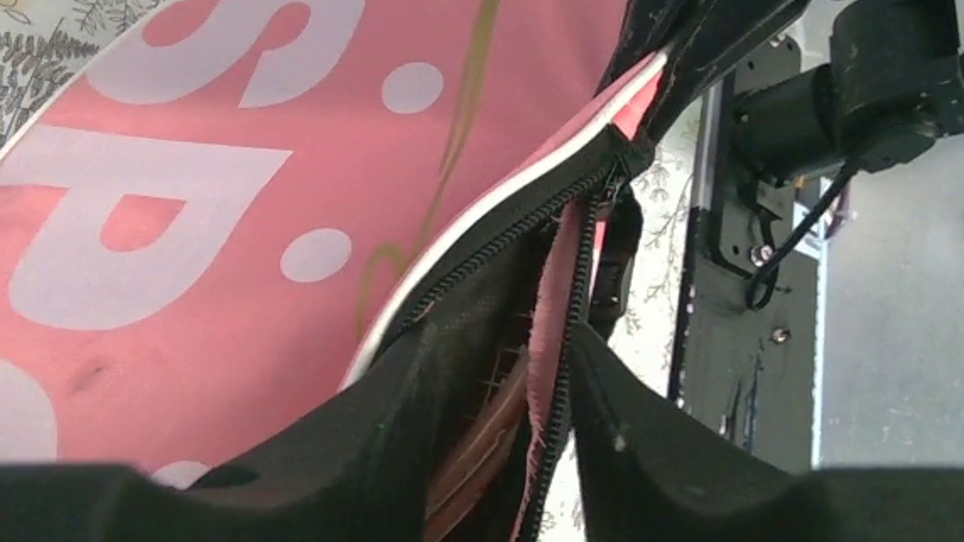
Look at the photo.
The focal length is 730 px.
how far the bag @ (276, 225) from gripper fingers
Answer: approximately 9.0 cm
